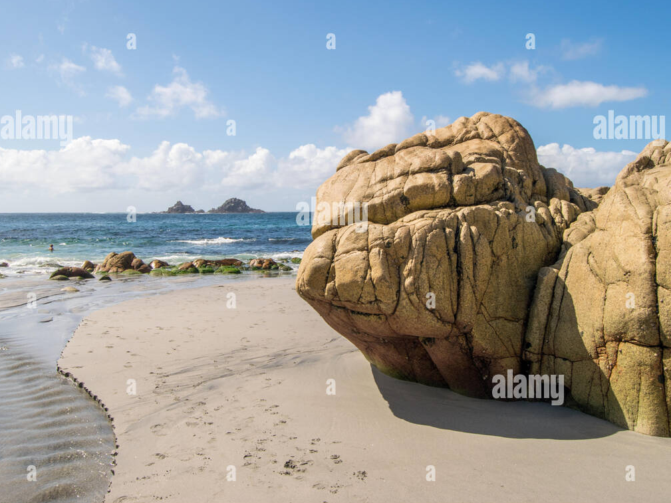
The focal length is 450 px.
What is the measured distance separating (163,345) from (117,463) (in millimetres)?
4461

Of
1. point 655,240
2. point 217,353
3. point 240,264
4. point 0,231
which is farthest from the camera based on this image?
point 0,231

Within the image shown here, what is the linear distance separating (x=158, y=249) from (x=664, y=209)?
36.9 metres

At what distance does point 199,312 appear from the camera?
12.4 metres

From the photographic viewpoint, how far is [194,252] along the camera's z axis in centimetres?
3420

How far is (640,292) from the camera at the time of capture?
4978mm

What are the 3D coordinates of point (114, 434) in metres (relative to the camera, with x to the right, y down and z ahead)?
(-2.75, 2.28, 5.65)

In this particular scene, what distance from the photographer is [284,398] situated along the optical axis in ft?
21.9

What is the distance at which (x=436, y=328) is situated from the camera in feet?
19.0

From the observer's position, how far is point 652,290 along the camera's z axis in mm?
4912

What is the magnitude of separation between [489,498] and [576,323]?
8.32ft

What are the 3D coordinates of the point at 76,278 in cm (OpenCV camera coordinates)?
(-1159, 119, 2025)

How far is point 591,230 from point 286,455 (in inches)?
202

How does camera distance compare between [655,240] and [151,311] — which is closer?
[655,240]

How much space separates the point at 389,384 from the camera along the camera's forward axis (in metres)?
7.02

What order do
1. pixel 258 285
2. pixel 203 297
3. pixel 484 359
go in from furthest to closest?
pixel 258 285 → pixel 203 297 → pixel 484 359

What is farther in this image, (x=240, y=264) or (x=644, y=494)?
(x=240, y=264)

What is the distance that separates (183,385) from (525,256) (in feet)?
18.1

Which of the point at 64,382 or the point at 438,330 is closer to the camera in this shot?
the point at 438,330

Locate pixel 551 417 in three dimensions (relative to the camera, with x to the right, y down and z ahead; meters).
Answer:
(2.65, 2.04, 5.61)

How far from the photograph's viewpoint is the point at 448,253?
5782 millimetres

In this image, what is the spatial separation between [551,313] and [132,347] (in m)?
7.62

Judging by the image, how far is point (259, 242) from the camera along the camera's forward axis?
1722 inches
